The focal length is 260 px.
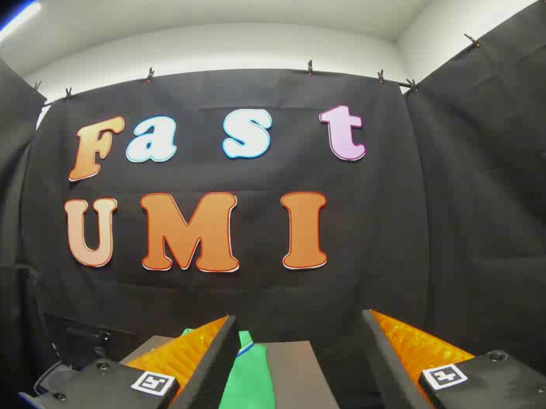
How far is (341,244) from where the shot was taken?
3.256 feet

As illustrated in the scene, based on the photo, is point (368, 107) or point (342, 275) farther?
point (368, 107)

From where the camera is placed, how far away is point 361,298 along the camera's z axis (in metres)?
0.938

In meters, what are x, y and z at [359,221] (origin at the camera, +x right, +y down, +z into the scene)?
(0.359, 0.081, 1.025)

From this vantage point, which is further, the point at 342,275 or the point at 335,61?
the point at 335,61

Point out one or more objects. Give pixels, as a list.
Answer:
- bright light strip [15,22]

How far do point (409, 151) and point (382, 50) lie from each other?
3.922 feet

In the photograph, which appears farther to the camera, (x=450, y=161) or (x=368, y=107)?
(x=368, y=107)

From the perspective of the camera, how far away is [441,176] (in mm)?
1010

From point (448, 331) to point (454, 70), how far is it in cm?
145.4

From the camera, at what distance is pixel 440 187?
3.302ft

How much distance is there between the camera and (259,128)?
1092mm

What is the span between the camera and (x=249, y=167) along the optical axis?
1.035m

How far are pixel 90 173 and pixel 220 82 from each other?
0.809m

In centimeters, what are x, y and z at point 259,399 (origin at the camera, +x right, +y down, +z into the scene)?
(-3.2, 33.7, 27.7)

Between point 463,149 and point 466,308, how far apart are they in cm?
80.5

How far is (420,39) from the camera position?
1226mm

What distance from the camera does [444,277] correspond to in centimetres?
89.5
